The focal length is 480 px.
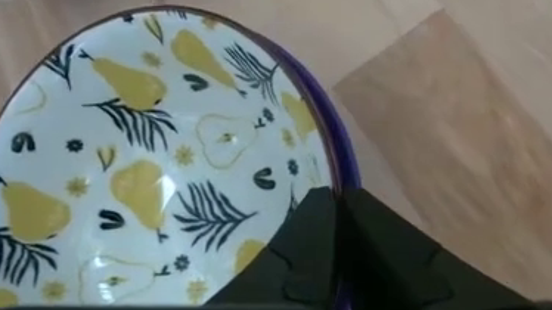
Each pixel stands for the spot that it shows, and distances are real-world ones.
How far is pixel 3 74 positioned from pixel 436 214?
0.710ft

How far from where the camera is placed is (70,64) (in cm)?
14.5

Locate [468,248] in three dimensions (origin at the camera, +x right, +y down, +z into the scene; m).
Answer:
(0.059, 0.029, 0.146)

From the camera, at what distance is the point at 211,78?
142mm

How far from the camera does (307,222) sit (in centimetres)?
8.6

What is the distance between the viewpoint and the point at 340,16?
6.82 inches

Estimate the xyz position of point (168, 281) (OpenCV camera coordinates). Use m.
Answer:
(-0.033, 0.039, 0.151)

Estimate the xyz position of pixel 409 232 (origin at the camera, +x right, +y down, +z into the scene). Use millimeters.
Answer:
(23, 13, 81)

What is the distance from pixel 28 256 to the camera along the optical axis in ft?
0.490

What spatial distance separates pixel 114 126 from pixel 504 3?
0.133 metres

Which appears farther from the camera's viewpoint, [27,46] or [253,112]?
[27,46]

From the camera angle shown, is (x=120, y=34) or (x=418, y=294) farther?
(x=120, y=34)

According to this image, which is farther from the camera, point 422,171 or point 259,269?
point 422,171

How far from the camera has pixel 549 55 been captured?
14.3cm

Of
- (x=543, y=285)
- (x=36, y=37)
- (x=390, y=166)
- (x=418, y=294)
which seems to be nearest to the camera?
(x=418, y=294)

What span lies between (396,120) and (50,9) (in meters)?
0.179

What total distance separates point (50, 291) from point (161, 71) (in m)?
0.075

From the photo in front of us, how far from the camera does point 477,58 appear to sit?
152mm

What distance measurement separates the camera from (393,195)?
15.7 centimetres

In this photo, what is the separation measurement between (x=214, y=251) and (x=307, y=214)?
0.216 feet

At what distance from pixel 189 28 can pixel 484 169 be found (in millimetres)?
99

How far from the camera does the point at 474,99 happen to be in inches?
5.94

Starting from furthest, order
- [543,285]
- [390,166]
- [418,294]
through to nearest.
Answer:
[390,166] → [543,285] → [418,294]
